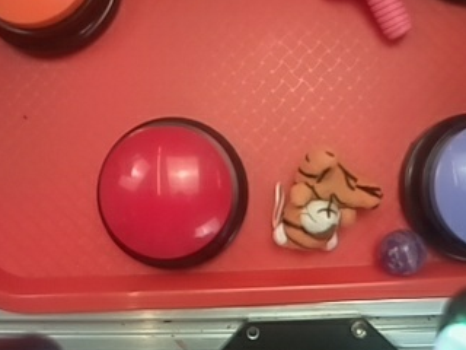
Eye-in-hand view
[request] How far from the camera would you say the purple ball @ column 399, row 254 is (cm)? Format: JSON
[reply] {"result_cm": 26.3}
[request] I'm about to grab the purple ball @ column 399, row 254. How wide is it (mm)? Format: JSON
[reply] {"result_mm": 25}
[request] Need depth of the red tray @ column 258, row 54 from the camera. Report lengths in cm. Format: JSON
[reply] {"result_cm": 28.2}
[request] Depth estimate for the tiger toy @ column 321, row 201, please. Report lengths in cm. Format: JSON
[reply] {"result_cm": 25.5}
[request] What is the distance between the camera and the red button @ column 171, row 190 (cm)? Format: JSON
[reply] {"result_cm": 24.5}
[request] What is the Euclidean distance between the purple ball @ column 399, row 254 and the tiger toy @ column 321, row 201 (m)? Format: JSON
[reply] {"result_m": 0.054}
